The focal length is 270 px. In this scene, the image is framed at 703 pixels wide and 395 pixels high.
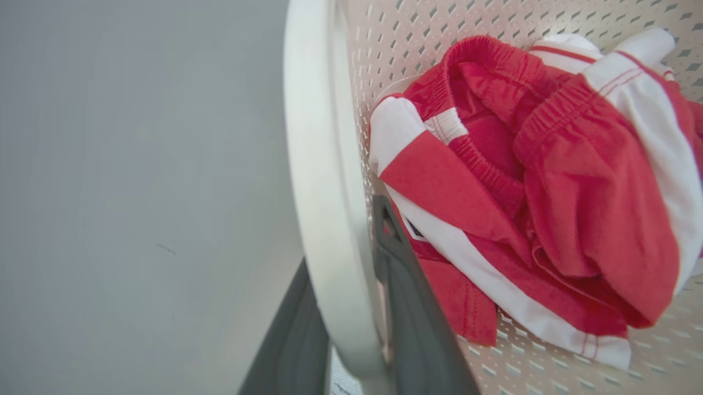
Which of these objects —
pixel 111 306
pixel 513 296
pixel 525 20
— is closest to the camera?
pixel 513 296

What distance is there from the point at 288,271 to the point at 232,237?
54mm

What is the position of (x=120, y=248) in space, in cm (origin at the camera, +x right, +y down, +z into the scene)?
(-19.0, 5.0, 21.5)

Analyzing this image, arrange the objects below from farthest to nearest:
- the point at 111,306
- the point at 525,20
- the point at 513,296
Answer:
1. the point at 111,306
2. the point at 525,20
3. the point at 513,296

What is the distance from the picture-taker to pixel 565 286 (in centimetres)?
12.8

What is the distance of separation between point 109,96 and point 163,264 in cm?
14.8

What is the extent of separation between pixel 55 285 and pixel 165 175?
0.134 m

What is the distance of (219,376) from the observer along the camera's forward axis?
0.709ft

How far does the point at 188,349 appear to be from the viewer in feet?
0.707

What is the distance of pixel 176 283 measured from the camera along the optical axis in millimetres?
216

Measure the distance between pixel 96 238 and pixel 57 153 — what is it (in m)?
0.080

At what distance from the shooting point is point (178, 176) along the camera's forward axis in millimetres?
218

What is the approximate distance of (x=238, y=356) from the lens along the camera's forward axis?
0.218 meters

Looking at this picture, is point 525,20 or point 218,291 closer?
point 525,20

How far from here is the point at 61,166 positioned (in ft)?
0.703

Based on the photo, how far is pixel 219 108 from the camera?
22.1 centimetres

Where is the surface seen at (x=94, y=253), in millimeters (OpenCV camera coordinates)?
(-213, 54, 214)

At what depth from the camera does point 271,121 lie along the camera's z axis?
22.2 centimetres

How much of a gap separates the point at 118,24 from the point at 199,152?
0.134 metres

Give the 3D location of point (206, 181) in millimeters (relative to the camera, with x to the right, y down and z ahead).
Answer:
(-118, -6, 219)

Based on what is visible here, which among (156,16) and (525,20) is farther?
(156,16)

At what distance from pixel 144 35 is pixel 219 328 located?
25.4 cm
